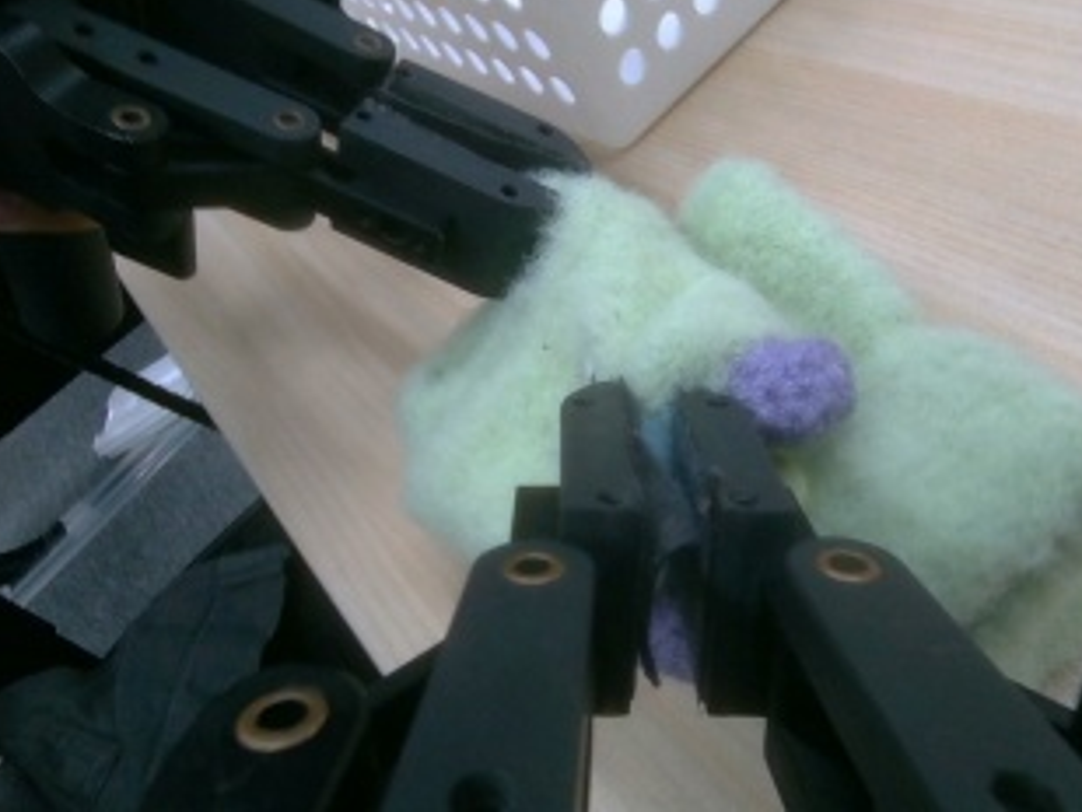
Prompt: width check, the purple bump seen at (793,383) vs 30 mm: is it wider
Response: No.

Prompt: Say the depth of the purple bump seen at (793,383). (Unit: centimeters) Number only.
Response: 9.4

